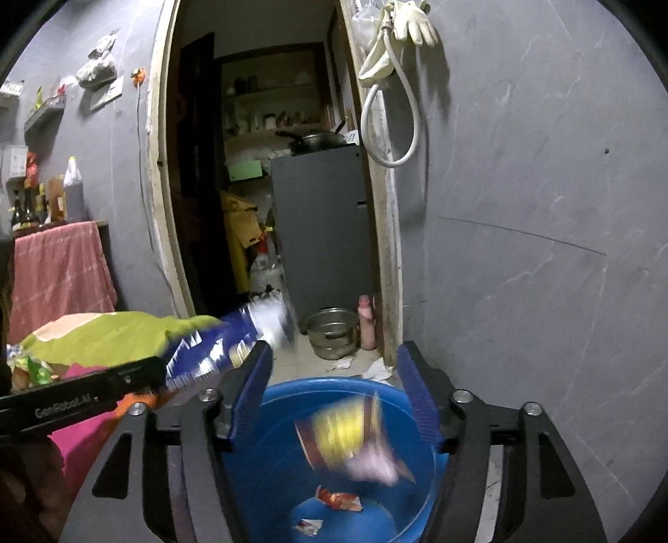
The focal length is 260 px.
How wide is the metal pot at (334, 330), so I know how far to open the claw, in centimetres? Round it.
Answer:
21
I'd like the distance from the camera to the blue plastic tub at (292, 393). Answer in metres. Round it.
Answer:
0.32
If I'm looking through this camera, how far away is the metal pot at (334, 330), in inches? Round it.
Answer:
41
